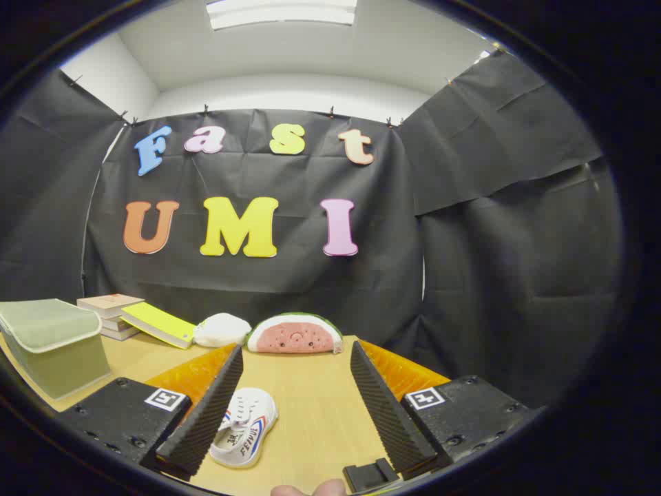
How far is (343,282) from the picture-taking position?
1052 mm

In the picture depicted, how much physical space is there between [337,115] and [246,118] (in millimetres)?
568

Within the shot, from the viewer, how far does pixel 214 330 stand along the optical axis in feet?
1.880

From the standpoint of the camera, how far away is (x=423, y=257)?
1108 millimetres

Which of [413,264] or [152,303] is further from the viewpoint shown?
[413,264]

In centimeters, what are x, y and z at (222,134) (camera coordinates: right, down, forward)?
(-59.2, -76.2, 100.5)

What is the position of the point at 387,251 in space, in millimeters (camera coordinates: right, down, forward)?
(288, 17, 1097)

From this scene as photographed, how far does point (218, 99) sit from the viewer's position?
1039 mm

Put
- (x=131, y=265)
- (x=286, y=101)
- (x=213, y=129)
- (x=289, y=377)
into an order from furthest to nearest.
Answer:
(x=286, y=101)
(x=213, y=129)
(x=131, y=265)
(x=289, y=377)

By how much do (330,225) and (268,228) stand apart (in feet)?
0.956

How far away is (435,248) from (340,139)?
862mm

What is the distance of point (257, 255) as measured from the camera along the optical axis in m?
0.969

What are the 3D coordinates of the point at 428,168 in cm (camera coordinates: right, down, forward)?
(52.7, -47.1, 101.0)

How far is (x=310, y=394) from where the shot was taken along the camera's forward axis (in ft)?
1.164

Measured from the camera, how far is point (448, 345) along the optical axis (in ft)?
2.669

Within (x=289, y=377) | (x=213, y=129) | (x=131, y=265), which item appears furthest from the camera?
(x=213, y=129)

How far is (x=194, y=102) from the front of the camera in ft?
3.279

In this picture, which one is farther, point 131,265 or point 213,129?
point 213,129

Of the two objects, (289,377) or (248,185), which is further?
(248,185)

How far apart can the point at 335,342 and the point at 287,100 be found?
157.6cm

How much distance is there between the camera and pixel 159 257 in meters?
0.827

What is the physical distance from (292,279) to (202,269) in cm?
42.0

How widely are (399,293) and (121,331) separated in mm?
1213
